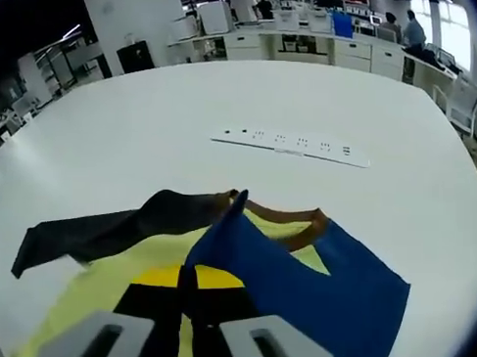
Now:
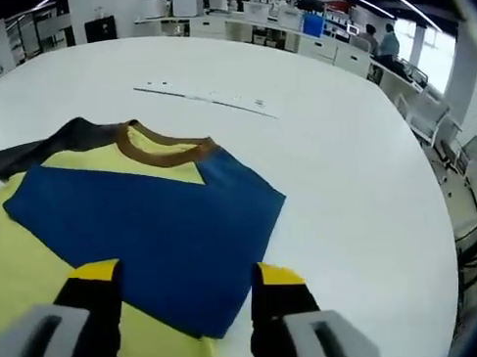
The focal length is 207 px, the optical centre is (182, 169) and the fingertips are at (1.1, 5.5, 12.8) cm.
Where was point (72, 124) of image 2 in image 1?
[160, 199]
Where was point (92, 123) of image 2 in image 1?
[182, 194]
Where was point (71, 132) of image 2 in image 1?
[162, 209]
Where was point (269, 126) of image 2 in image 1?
[362, 180]
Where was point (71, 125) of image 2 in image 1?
[159, 200]
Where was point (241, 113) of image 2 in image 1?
[334, 167]
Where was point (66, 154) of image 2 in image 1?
[160, 239]
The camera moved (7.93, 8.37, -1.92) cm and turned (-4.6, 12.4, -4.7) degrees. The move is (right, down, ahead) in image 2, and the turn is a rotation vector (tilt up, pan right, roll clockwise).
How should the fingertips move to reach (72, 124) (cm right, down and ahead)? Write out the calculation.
Match in image 1: (160, 199)
Lens distortion: too large to triangulate
Depth by eye ≈ 28.1 cm
Right of the camera ≈ -16.9 cm
Down from the camera ≈ -6.9 cm
Offset = (right, down, depth) - fingertips = (-16.9, -6.9, 28.1) - (1.1, 5.5, 12.8) = (-18.0, -12.4, 15.3) cm
Would the fingertips close on that exact spot? no
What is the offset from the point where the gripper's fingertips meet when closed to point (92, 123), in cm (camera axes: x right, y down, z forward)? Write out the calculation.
Match in image 1: (182, 194)
Lens distortion: too large to triangulate
Depth by eye ≈ 30.3 cm
Right of the camera ≈ -14.5 cm
Down from the camera ≈ -7.3 cm
Offset = (right, down, depth) - fingertips = (-14.5, -7.3, 30.3) - (1.1, 5.5, 12.8) = (-15.6, -12.8, 17.5) cm
Would the fingertips close on that exact spot? no
